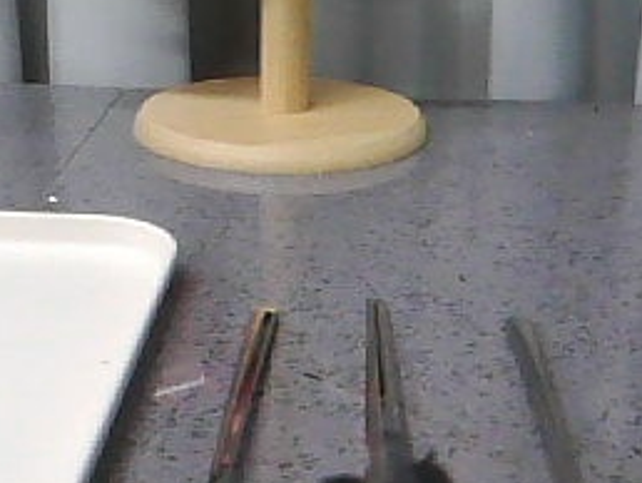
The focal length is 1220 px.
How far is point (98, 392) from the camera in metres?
0.362

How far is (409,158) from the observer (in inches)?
23.42

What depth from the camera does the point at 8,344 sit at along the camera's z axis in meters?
0.389

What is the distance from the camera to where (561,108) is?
0.689 metres

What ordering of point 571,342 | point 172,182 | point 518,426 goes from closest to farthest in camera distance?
point 518,426 < point 571,342 < point 172,182

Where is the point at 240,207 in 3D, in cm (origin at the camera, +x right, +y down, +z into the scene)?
(-3.4, -1.4, 52.0)

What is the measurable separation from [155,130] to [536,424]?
11.97 inches

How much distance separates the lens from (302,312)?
42.0 cm

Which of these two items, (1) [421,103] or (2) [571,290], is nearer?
(2) [571,290]

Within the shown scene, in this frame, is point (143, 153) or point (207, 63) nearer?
point (143, 153)

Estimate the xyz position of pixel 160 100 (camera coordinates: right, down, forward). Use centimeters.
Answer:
(-8.4, -7.4, 64.3)

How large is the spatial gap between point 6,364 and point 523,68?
1.348ft

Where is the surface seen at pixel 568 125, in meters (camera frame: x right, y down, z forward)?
(0.134, -0.062, 0.655)

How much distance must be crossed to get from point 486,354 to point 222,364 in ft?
0.278

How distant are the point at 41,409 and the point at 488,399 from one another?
0.130 m

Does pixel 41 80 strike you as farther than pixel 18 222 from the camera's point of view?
Yes

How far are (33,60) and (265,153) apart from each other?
231mm

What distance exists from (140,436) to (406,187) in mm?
240

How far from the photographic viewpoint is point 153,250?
44.9cm

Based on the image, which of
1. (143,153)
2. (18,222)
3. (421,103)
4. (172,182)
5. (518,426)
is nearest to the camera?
(518,426)

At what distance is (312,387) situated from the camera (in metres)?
0.370

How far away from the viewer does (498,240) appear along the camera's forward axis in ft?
1.613

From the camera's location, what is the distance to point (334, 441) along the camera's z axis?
0.341 m
